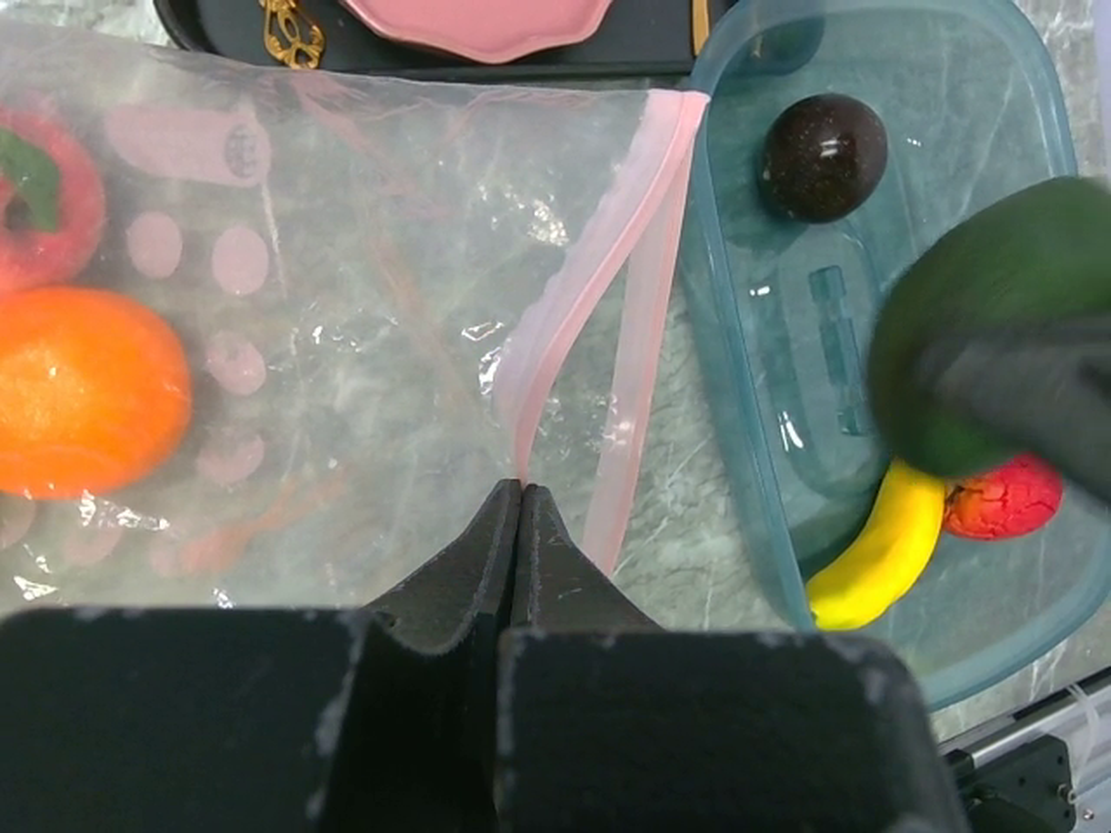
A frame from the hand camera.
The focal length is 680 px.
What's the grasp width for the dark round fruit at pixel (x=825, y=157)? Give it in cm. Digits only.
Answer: 6.5
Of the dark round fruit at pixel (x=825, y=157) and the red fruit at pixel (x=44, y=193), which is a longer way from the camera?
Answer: dark round fruit
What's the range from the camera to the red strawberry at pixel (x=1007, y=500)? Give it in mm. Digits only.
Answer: 387
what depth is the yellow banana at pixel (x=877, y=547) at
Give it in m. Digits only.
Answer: 0.380
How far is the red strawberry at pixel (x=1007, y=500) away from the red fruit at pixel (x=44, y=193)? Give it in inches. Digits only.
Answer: 19.7
